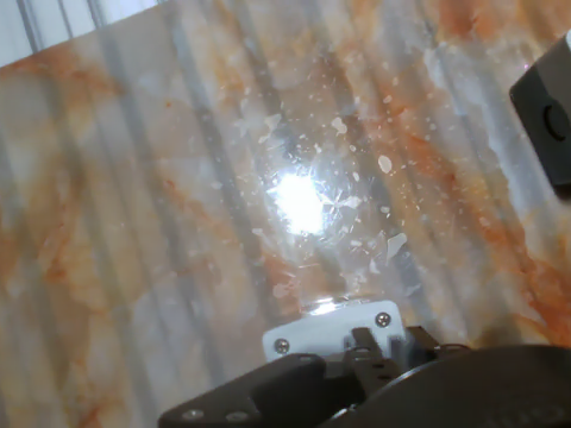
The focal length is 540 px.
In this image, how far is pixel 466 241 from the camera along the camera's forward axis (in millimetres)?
339

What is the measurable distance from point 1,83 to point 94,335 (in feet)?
0.586

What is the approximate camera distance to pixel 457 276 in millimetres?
337

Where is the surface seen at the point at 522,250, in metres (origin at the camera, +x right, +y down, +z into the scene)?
(0.150, 0.023, 0.337)

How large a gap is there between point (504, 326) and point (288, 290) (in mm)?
137

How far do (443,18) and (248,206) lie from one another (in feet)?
0.588

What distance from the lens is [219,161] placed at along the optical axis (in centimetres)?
35.2

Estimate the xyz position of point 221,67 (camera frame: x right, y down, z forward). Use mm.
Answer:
(-42, -97, 359)

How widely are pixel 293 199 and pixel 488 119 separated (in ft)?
0.449

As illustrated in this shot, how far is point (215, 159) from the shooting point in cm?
35.2

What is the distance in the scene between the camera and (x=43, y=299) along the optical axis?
348 mm

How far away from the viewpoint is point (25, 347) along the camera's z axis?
1.132 feet

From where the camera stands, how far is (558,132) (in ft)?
1.011

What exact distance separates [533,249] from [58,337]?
1.000ft

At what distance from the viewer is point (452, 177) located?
344mm

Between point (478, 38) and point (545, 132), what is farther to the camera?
point (478, 38)

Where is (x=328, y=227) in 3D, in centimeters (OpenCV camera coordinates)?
(2.8, 0.9, 34.4)

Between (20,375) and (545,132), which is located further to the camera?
(20,375)

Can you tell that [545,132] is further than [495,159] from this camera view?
No

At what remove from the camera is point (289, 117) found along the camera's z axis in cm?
35.3

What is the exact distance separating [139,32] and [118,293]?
0.173 m
